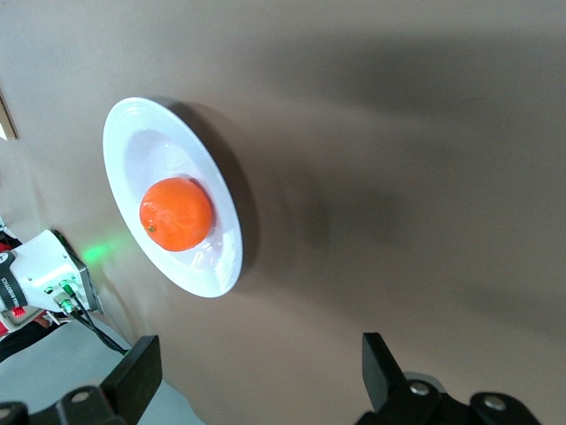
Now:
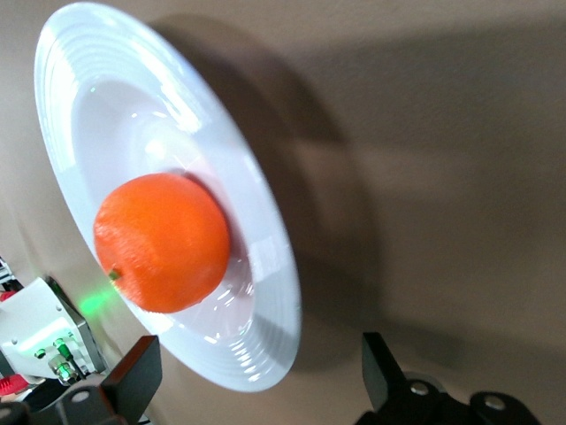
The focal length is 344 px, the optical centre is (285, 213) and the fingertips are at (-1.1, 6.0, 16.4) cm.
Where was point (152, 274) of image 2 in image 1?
[172, 231]
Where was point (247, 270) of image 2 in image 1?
[219, 233]
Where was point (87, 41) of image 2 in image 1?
[139, 113]
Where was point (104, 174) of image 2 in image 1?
[138, 172]
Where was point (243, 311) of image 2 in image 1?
[215, 254]
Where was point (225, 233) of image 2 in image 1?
[209, 213]
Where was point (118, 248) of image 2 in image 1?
[156, 216]
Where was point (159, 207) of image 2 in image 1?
[178, 197]
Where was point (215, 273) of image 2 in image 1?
[202, 233]
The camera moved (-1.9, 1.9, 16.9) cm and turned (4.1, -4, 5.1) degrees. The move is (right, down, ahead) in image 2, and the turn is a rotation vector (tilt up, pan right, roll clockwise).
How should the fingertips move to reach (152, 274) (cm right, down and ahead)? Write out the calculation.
Same point in image 1: (172, 231)
Lens distortion: small
Without the rotation = (172, 231) rotated by (-4.1, 4, -5.1) degrees = (200, 264)
Shift in x = 200 - 152 = 48 px
Pixels from centre = 200 - 285 = -85 px
Depth = (focal length * move right - pixels from centre * move ahead) / shift = (344 * (-1.9) - (-85) * 16.9) / 48 = (-653.6 - (-1436.5)) / 48 = 782.9 / 48 = 16.3 cm
Right of the camera = (x - centre x) * depth / focal length = (152 - 285) * 16.3 / 344 = -6.3 cm
Down from the camera = (y - centre y) * depth / focal length = (274 - 213) * 16.3 / 344 = 2.9 cm
From the fingertips = (right, down, depth) - fingertips = (-6.3, 2.9, 16.3) - (-1.1, 6.0, 16.4) = (-5.2, -3.1, -0.1) cm
Is that point where the fingertips would close? no
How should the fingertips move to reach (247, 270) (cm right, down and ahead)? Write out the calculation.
Same point in image 1: (219, 233)
Lens distortion: small
Without the rotation = (219, 233) rotated by (-4.1, 4, -5.1) degrees = (246, 262)
Shift in y = 262 - 270 = -8 px, too small to triangulate
Depth by eye ~ 18.4 cm
Right of the camera = (x - centre x) * depth / focal length = (247 - 285) * 18.4 / 344 = -2.0 cm
Down from the camera = (y - centre y) * depth / focal length = (270 - 213) * 18.4 / 344 = 3.0 cm
From the fingertips = (right, down, depth) - fingertips = (-2.0, 3.0, 18.4) - (-1.1, 6.0, 16.4) = (-0.9, -3.0, 2.0) cm
Is that point where the fingertips would close? no
